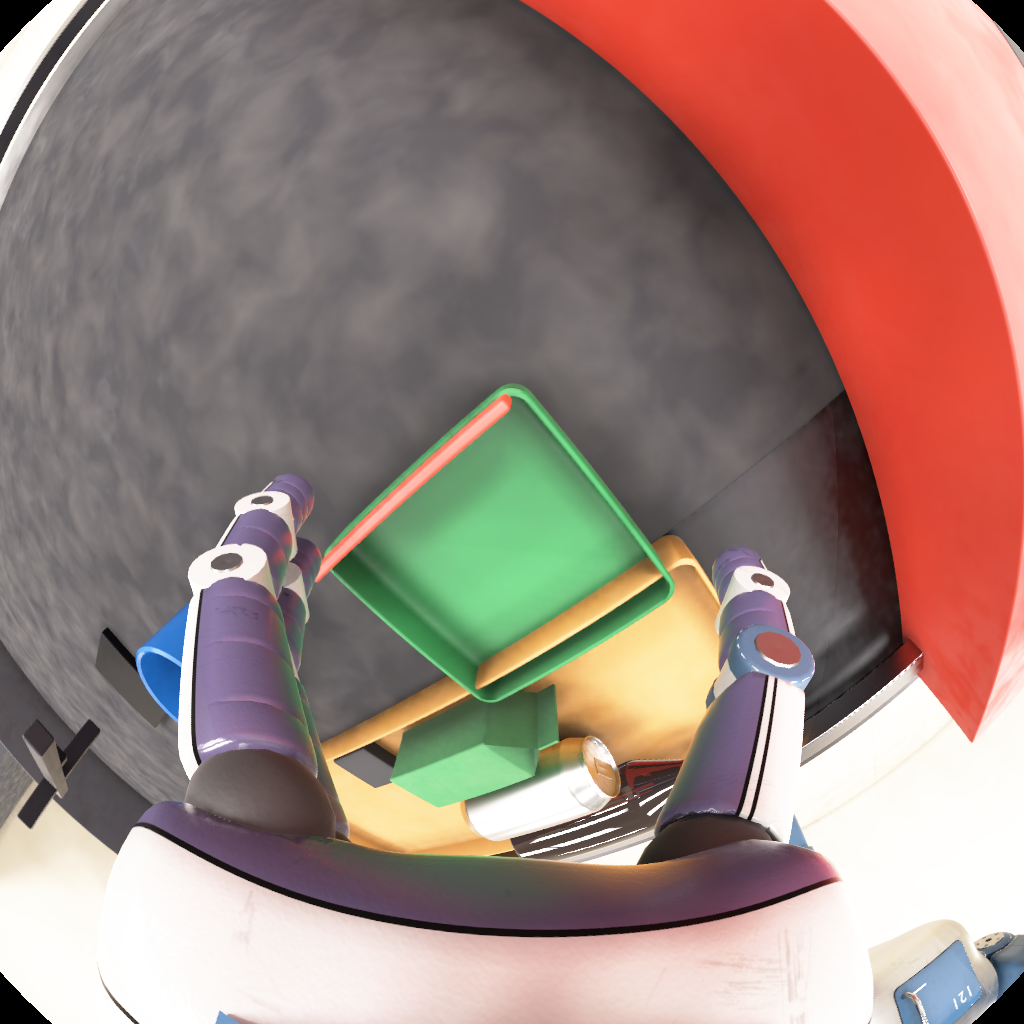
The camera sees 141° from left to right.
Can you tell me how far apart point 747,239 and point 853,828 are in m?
4.142

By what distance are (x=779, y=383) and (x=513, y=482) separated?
0.150 meters

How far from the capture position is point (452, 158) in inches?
5.63

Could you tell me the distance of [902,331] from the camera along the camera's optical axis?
0.102 m

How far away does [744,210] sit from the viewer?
144 mm

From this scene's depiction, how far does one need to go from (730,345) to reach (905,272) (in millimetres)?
98

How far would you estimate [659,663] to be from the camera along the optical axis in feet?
0.831

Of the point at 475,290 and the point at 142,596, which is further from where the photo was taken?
the point at 142,596

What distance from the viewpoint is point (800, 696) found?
0.204 feet

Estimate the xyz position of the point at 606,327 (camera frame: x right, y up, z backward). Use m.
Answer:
(0.043, 0.085, -0.174)

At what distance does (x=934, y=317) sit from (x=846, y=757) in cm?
309.2

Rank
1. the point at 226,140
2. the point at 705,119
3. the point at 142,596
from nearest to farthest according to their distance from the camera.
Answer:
the point at 705,119
the point at 226,140
the point at 142,596

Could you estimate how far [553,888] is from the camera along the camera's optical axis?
25 millimetres

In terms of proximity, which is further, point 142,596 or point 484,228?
point 142,596

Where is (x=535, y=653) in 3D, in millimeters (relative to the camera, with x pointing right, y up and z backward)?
(13, -76, -215)

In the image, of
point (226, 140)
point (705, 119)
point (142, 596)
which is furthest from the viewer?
point (142, 596)

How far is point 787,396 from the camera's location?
18.0cm

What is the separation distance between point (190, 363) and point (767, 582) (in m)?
0.293

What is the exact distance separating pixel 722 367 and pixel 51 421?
0.505 m

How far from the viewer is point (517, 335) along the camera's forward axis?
0.582 feet

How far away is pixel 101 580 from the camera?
252 mm

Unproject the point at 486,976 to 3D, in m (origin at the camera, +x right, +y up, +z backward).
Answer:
(-0.002, -0.030, -0.015)
